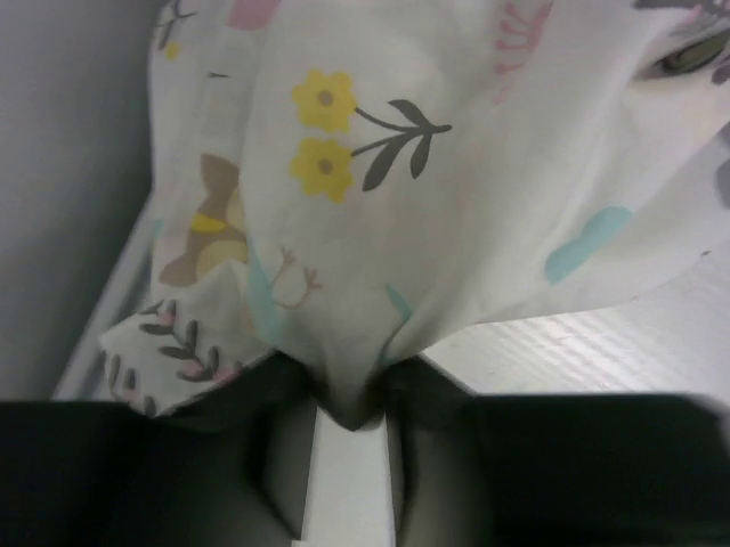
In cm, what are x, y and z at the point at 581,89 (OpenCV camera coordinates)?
(5.1, -4.6, 10.6)

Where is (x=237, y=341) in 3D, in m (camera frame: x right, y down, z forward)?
(-0.035, 0.017, 0.121)

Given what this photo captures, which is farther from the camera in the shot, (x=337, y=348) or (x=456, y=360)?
(x=456, y=360)

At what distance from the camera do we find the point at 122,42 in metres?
0.160

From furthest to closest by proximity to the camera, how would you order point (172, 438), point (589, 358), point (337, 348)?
point (589, 358) > point (337, 348) > point (172, 438)

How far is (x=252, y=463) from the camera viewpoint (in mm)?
65

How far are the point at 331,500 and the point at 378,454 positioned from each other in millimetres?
29

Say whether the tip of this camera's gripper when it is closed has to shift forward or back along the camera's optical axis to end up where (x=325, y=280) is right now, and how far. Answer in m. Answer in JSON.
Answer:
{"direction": "back", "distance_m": 0.042}

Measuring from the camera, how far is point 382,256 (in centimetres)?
10.9

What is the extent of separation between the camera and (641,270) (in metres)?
0.145

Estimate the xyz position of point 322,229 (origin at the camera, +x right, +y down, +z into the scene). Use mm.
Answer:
(-11, -12, 112)

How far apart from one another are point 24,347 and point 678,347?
0.266m

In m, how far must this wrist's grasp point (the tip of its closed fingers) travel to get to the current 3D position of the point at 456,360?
0.043

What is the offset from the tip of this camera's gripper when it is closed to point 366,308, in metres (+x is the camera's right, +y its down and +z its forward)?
(0.005, -0.010, -0.044)

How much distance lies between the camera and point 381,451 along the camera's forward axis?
173mm

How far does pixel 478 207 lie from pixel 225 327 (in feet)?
0.244

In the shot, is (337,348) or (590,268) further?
(590,268)

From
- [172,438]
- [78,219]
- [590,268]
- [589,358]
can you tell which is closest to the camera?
[172,438]

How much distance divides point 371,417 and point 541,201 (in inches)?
2.68

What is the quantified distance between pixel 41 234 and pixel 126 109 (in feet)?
0.200

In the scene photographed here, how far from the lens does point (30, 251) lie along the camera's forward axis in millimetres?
178

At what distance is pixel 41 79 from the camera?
0.159m

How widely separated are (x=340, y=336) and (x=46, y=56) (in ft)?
0.501

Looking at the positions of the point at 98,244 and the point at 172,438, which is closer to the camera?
the point at 172,438

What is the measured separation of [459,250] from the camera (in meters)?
0.107

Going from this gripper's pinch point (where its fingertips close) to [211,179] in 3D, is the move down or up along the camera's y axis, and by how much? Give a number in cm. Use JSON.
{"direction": "up", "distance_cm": 4.6}

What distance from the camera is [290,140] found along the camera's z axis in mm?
116
